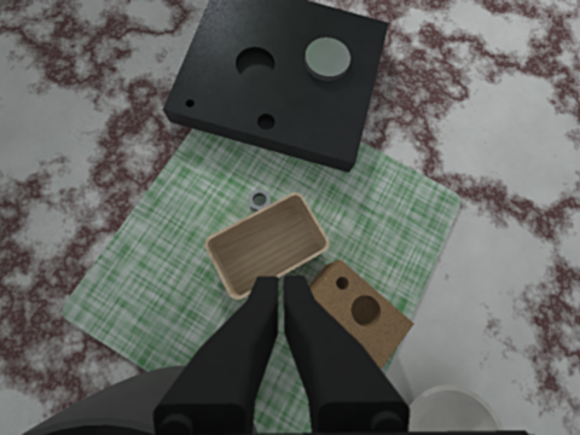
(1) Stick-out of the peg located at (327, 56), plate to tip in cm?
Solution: 0.7 cm.
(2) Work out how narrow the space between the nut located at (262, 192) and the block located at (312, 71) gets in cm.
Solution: 4.4 cm.
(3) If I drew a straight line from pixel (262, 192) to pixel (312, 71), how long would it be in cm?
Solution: 12.9 cm.
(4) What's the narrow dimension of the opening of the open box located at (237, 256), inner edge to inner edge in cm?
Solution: 5.0 cm.
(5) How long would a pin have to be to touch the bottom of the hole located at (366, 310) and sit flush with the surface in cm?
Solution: 1.5 cm.
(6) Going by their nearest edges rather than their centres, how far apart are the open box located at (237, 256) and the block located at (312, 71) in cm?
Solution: 4.8 cm.
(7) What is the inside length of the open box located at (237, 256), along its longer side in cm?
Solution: 8.5 cm.
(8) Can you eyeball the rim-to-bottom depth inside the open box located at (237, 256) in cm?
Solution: 3.6 cm.
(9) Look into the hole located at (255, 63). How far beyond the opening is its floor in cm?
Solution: 0.8 cm.
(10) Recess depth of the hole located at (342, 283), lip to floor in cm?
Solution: 1.2 cm.
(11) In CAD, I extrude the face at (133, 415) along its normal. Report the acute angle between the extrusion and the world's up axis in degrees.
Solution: 89 deg.
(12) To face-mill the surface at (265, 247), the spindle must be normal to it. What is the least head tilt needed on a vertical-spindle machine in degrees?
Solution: 0 deg.
